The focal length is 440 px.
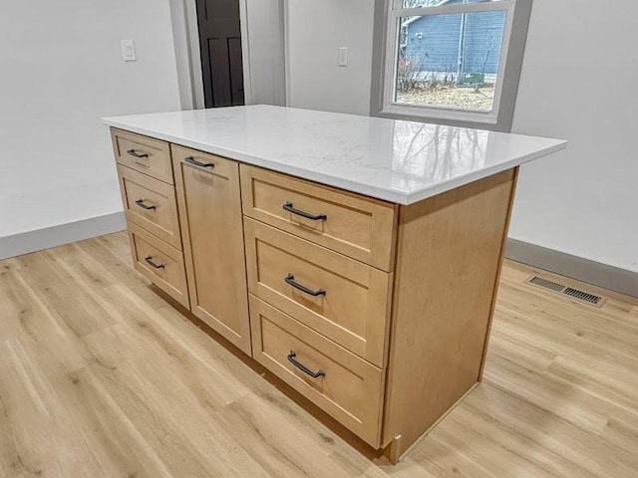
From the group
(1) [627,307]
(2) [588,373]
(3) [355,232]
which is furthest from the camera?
(1) [627,307]

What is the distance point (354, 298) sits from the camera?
3.75 feet

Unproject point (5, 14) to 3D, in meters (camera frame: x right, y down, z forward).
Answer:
(-1.67, -1.20, 2.35)

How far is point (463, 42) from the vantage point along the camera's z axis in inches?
103

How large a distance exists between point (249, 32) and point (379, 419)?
10.6 feet

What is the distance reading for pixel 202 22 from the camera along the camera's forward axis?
4.26m

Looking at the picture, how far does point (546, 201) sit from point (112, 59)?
9.01 feet

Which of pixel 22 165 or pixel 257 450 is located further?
pixel 22 165

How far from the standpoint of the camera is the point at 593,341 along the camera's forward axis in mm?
1907

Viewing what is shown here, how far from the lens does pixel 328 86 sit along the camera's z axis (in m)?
3.29

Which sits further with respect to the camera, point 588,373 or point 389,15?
point 389,15

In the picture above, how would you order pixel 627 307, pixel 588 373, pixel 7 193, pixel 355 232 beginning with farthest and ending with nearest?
pixel 7 193, pixel 627 307, pixel 588 373, pixel 355 232

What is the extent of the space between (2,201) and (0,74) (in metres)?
0.71

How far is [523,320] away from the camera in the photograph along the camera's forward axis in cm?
205

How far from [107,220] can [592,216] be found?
9.68 ft

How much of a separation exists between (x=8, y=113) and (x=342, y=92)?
6.84ft

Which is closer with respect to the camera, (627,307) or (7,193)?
(627,307)

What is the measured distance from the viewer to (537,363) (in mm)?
1768

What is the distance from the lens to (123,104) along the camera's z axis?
9.49ft

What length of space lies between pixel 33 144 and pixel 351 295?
7.85 ft

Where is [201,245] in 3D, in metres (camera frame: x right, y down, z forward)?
(-0.45, 0.02, 1.69)

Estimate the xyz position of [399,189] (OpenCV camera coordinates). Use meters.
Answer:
(0.17, -0.10, 0.91)

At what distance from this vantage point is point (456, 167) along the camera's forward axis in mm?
1088
